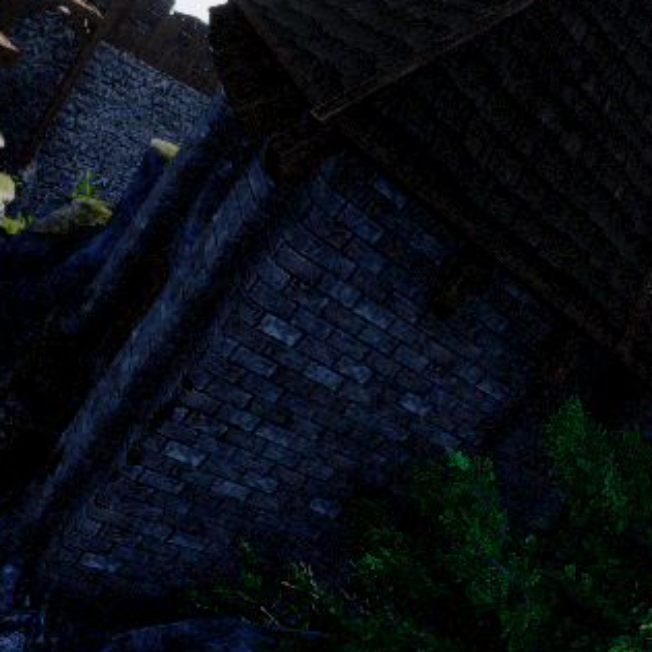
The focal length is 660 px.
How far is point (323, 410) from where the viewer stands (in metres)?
6.25

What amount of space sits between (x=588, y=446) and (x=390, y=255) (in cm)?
226

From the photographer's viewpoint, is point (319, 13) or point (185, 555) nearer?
point (185, 555)

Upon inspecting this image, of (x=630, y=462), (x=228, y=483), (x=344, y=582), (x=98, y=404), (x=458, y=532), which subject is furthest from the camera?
(x=344, y=582)

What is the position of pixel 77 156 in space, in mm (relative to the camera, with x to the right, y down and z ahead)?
(-9758, -6660, 30359)

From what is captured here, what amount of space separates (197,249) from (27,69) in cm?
2279

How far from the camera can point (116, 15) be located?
88.7 feet

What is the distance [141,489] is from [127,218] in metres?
6.99

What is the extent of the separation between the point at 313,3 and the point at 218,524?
19.6ft

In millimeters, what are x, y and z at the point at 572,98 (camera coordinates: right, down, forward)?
(2106, -1903, 5563)

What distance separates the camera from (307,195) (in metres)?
5.54

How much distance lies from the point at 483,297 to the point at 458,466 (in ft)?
7.63

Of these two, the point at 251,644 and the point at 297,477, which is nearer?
the point at 251,644

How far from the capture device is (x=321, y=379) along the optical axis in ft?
19.9

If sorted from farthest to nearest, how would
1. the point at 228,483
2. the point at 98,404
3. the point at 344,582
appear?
1. the point at 344,582
2. the point at 98,404
3. the point at 228,483

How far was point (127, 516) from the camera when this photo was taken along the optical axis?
6431mm

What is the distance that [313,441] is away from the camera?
641cm

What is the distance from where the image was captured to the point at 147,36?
28.5 meters

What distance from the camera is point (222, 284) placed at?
613cm

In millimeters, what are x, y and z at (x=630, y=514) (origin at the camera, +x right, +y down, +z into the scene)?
(2251, 1398, 4477)

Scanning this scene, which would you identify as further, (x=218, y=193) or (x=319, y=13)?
(x=218, y=193)

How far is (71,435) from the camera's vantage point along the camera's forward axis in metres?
7.31

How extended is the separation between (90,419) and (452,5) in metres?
5.16
